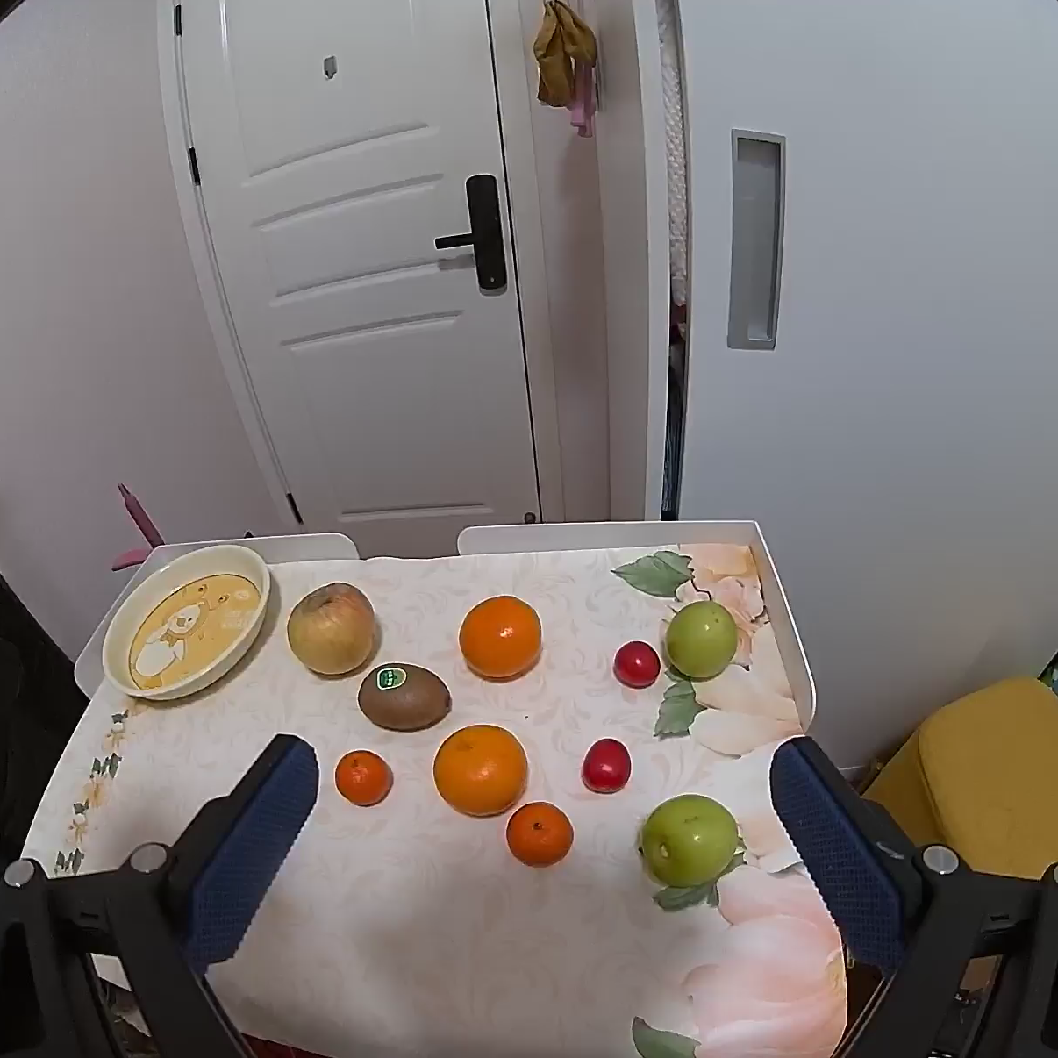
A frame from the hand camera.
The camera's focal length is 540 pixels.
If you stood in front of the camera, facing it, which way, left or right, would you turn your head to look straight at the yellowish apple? right
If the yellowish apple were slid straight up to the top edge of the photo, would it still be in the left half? yes
